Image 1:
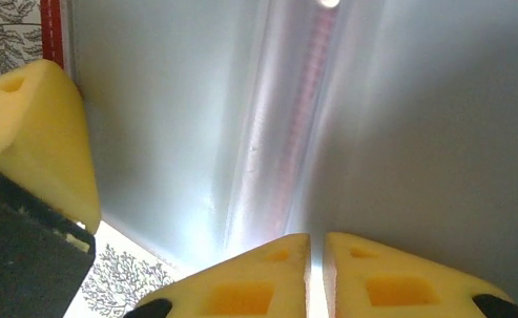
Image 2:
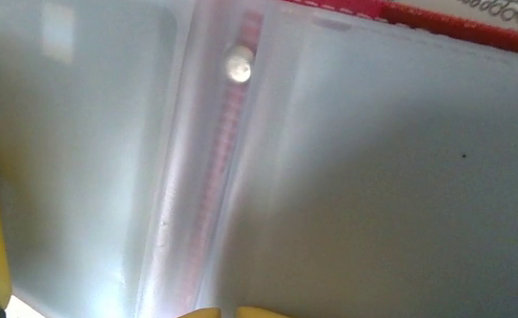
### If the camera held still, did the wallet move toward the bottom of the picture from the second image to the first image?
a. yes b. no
b. no

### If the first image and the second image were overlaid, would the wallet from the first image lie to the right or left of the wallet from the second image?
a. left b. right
b. right

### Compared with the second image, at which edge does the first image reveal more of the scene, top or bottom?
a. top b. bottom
b. bottom

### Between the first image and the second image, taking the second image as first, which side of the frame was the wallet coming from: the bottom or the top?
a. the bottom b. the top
a. the bottom

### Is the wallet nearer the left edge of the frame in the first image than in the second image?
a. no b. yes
a. no

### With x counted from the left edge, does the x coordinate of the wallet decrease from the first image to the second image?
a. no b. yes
b. yes

